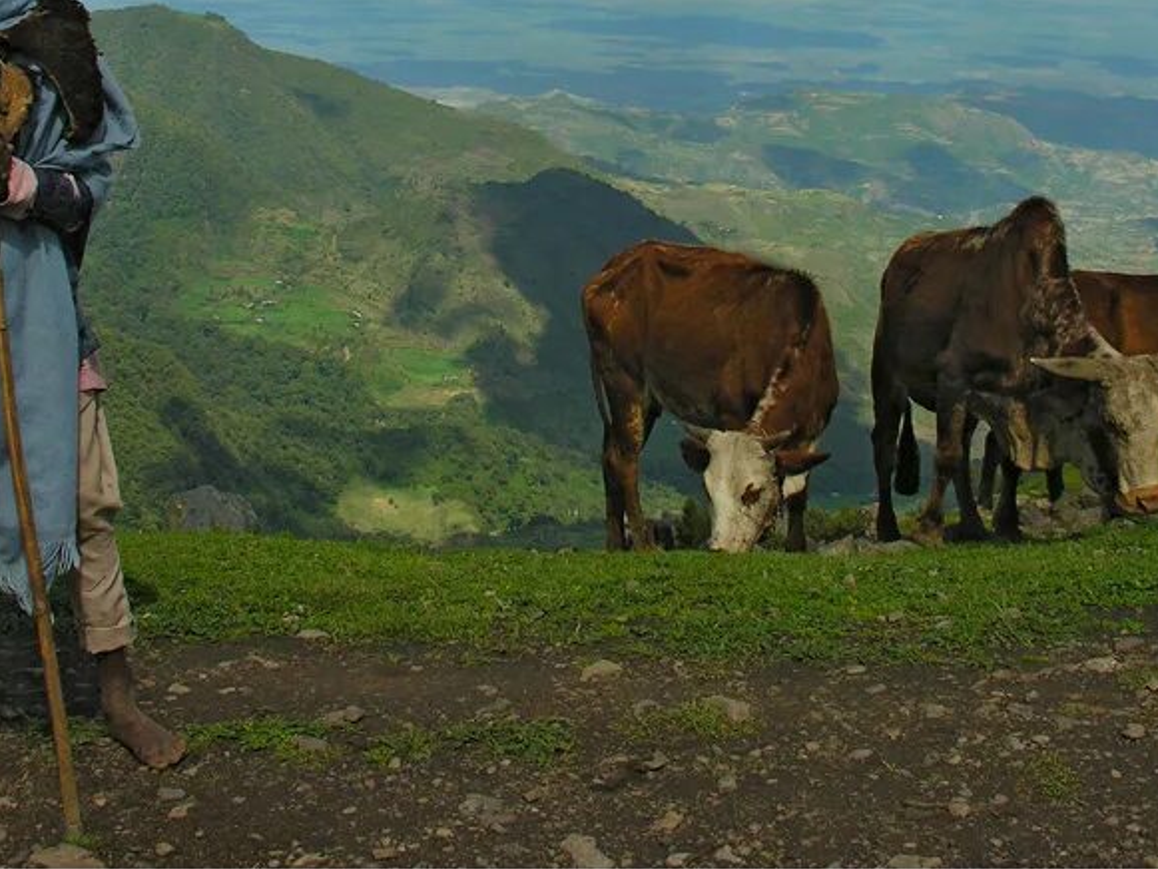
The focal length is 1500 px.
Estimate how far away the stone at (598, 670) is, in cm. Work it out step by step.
Edge pixels: (579, 675), (623, 667)
Real size ≈ 22.6 cm
Size in pixels = √((623 - 579)² + (675 - 667)²) = 45 px
Depth = focal length × real size / size in pixels = 1500 × 22.6 / 45 = 753.3 cm
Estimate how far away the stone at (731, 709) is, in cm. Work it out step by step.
Edge pixels: (705, 704), (752, 715)
Real size ≈ 22.2 cm
Size in pixels = √((752 - 705)² + (715 - 704)²) = 48 px
Depth = focal length × real size / size in pixels = 1500 × 22.2 / 48 = 693.8 cm
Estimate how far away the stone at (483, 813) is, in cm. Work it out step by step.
Edge pixels: (460, 804), (514, 818)
Real size ≈ 22.6 cm
Size in pixels = √((514 - 460)² + (818 - 804)²) = 56 px
Depth = focal length × real size / size in pixels = 1500 × 22.6 / 56 = 605.4 cm
